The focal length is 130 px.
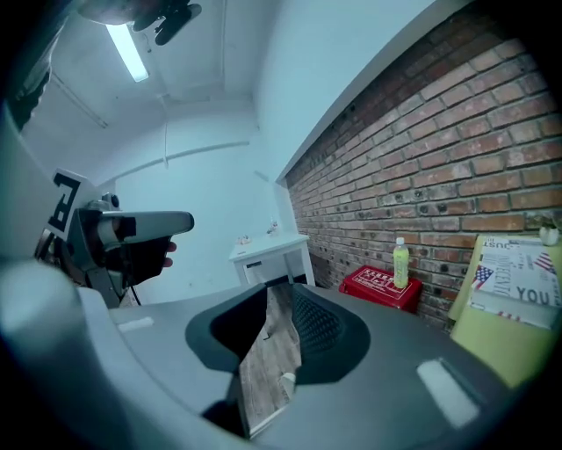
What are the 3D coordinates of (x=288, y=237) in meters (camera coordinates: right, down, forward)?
(0.054, 0.152, 1.119)

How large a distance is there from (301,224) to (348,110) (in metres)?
1.19

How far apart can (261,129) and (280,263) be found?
188.1 cm

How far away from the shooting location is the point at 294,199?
1577 mm

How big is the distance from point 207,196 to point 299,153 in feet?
4.04

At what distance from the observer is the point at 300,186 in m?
1.35

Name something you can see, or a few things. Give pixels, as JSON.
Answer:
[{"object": "ceiling lamp", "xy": [131, 51]}]

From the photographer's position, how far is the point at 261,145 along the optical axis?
1.73 m

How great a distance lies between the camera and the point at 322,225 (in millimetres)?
1119

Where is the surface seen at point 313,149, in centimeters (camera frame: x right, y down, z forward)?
(25.3, -55.6, 96.8)

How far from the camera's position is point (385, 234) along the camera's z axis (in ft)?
1.85

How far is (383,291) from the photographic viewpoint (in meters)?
0.45

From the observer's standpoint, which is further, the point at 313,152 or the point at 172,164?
the point at 172,164

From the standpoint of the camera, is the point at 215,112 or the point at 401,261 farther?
the point at 215,112

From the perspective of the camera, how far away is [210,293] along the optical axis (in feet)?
4.97

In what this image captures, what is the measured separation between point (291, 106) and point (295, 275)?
1817 mm

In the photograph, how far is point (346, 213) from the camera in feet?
2.67

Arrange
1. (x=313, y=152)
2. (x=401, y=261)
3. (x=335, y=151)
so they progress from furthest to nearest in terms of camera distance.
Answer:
(x=313, y=152) → (x=335, y=151) → (x=401, y=261)
